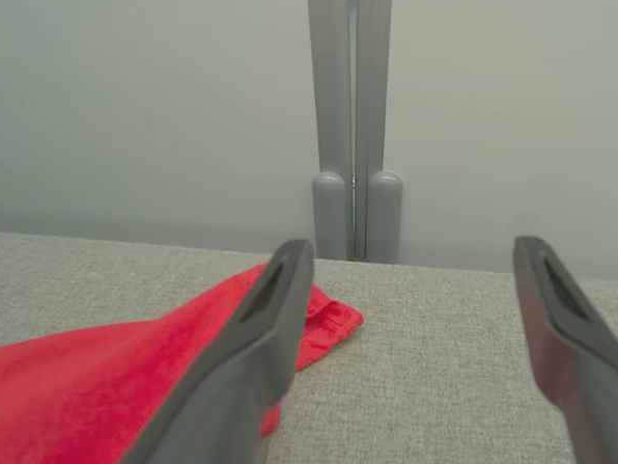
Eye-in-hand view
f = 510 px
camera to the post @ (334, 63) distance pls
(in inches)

20.1in or so.

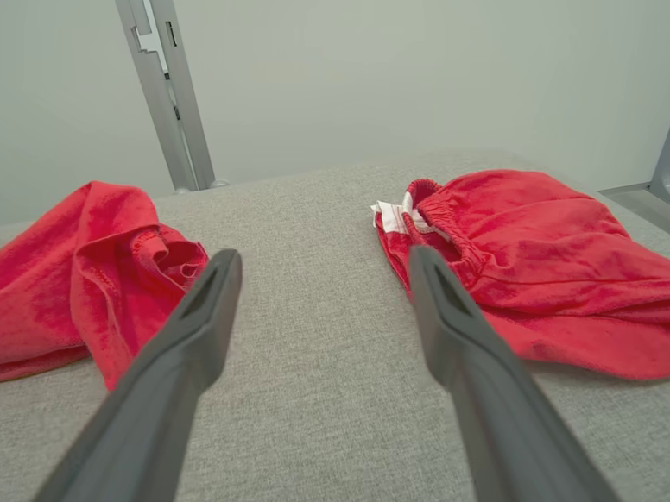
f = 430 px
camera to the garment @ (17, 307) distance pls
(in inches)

8.7in or so.

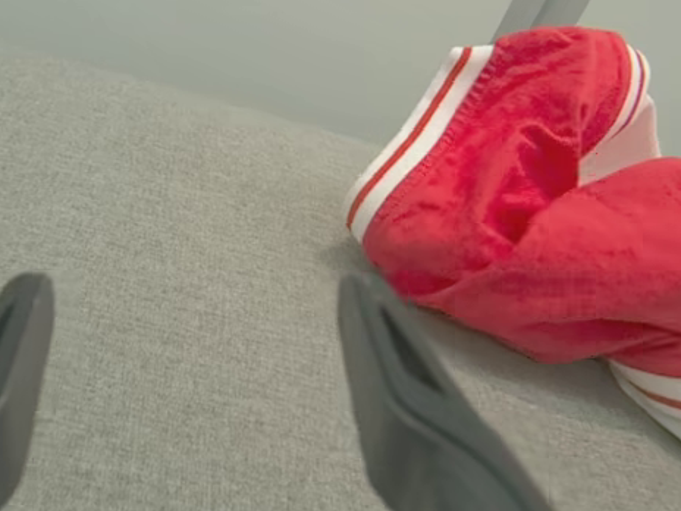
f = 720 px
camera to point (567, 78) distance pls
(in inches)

11.9in or so.

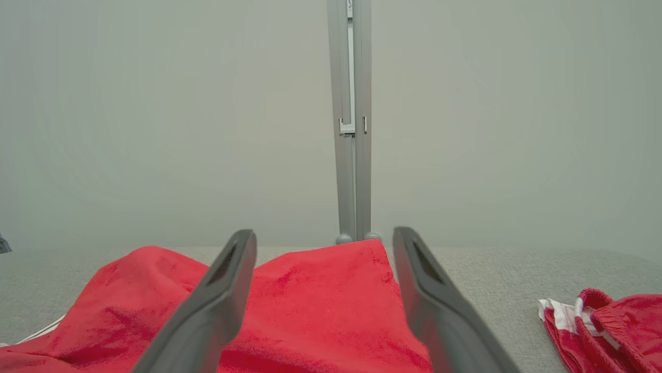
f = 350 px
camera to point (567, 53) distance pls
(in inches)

25.8in or so.

